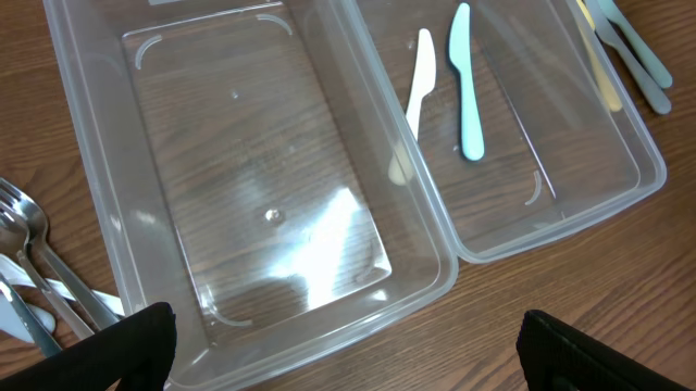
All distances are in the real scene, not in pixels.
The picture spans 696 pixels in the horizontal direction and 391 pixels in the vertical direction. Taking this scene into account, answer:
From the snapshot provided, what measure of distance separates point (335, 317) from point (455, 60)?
281 mm

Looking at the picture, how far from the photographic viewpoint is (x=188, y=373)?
0.203 m

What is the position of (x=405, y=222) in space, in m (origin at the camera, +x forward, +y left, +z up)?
(0.266, -0.041, -0.019)

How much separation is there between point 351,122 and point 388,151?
8.7 centimetres

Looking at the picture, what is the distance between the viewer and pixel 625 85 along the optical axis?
1.319 feet

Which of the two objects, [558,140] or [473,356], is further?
[558,140]

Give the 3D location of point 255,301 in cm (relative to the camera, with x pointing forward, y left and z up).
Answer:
(28.6, 7.8, -8.5)

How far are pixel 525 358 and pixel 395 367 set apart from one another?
0.225 m

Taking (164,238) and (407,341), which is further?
(407,341)

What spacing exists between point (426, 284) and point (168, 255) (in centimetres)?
19.1

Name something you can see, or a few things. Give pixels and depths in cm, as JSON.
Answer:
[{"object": "light blue knife", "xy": [465, 88], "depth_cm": 36.0}, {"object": "white knife", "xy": [417, 88], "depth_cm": 35.0}]

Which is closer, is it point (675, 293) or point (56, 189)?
point (56, 189)

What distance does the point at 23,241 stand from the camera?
263 millimetres

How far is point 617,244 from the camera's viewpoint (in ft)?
1.160

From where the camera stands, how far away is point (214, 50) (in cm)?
33.1

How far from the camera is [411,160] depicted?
8.96 inches

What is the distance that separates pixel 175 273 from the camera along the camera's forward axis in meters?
0.269

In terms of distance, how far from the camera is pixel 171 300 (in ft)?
0.784
